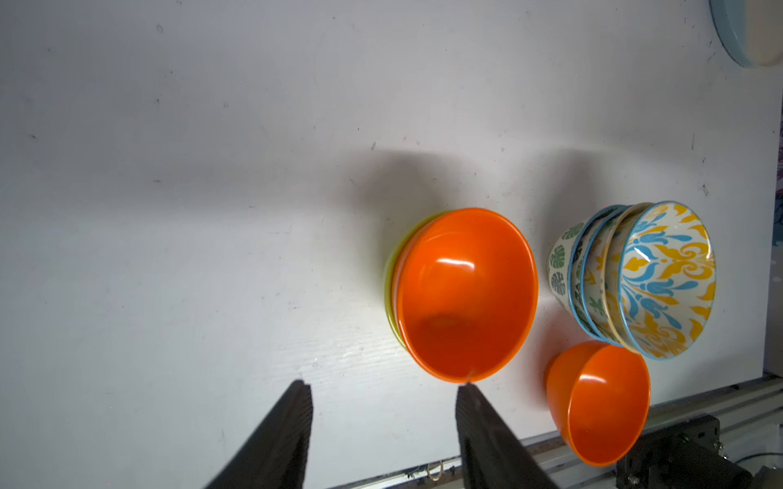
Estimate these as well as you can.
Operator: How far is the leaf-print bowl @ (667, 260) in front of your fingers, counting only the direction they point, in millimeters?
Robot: 157 mm
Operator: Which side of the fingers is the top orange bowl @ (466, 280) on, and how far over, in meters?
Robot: 0.068 m right
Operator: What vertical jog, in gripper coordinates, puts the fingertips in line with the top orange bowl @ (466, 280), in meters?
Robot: 0.048 m down
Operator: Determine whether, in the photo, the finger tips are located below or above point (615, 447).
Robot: above
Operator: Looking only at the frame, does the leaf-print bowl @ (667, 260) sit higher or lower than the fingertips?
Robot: higher
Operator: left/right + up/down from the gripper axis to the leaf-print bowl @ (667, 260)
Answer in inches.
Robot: 10.3 in right; 1.7 in down
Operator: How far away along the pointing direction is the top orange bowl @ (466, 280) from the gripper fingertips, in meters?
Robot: 0.132 m
